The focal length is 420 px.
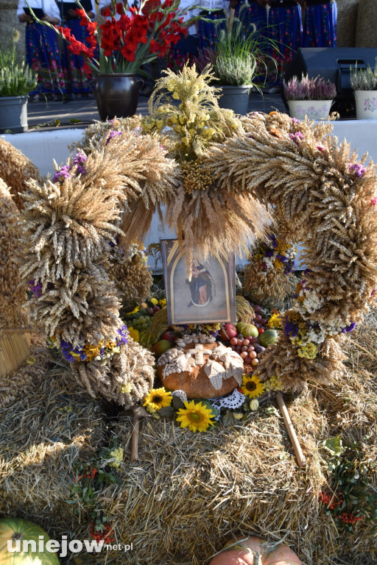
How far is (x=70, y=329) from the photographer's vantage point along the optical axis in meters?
1.26

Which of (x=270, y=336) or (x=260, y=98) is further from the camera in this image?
(x=260, y=98)

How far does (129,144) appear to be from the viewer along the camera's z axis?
1326 millimetres

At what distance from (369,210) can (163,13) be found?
1662mm

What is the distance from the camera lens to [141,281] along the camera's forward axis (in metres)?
2.01

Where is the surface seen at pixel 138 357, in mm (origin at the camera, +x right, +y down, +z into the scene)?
(-179, 268, 1504)

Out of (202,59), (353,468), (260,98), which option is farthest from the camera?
(260,98)

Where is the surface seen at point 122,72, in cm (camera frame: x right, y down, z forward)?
(-34, -110, 222)

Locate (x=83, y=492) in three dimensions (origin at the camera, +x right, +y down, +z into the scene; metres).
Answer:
(-0.33, 0.66, 1.33)

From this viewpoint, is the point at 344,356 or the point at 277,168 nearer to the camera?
the point at 277,168

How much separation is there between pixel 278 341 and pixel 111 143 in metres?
0.90

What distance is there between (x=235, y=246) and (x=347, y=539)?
106cm

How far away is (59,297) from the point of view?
4.06 feet

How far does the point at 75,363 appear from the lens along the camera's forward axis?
1.39m

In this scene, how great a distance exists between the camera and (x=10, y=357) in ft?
5.39

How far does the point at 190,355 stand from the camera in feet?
5.34

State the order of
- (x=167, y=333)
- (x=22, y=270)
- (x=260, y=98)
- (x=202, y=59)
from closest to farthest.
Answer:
(x=22, y=270) → (x=167, y=333) → (x=202, y=59) → (x=260, y=98)

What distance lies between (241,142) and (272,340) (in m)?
0.87

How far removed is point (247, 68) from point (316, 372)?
1.63 meters

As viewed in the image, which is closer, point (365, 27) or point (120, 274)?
point (120, 274)

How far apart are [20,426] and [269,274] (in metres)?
1.24

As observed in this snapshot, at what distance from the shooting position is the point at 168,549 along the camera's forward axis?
52.9 inches

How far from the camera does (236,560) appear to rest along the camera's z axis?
1.24 meters
